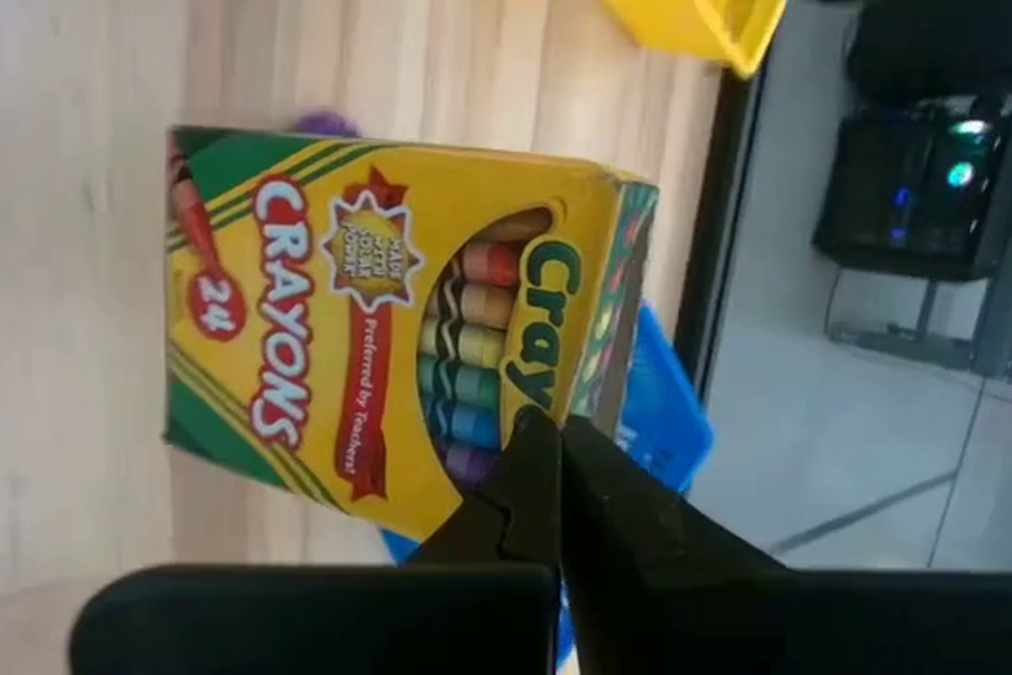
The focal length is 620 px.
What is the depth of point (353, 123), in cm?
22.6
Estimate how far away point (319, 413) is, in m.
0.120
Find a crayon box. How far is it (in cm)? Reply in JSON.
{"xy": [405, 279], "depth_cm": 10.8}
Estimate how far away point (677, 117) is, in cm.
33.5
